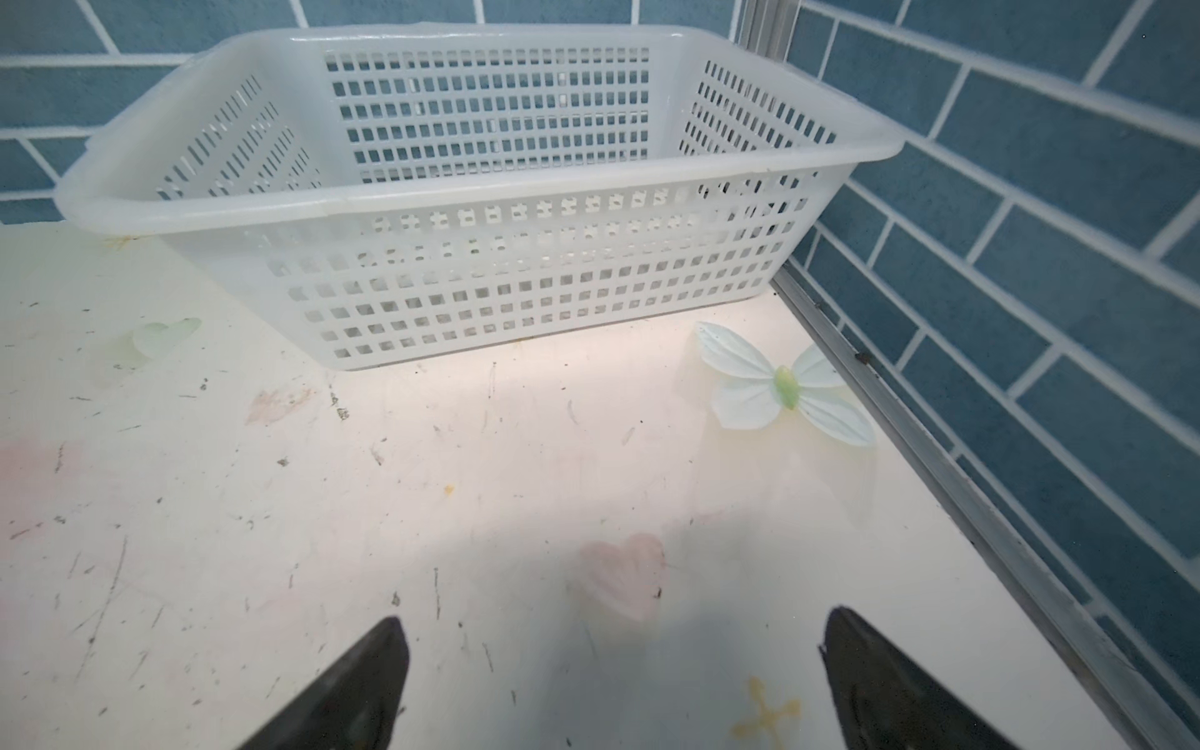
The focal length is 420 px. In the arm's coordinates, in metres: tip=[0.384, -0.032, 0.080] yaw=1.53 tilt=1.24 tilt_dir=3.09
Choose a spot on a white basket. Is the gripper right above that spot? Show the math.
White basket: at (494, 195)
Going straight down, the gripper lands at: (598, 701)
Offset right in the picture ≈ -0.042 m
Offset up in the picture ≈ 0.129 m
Picture right, in the arm's axes = (cos(yaw), sin(yaw)) = (cos(1.53), sin(1.53)) = (0.041, 0.999)
Picture up, in the arm's axes = (-sin(yaw), cos(yaw)) = (-0.999, 0.041)
Move = offset right · picture right + offset up · picture up = -0.042 · (0.041, 0.999) + 0.129 · (-0.999, 0.041) = (-0.131, -0.037) m
Goal = tip + move = (0.384, -0.032) + (-0.131, -0.037) = (0.253, -0.069) m
Distance to move = √((-0.131)² + (-0.037)²) = 0.136 m
Lined up (within 0.02 m)? 0.136 ≥ 0.02, so no
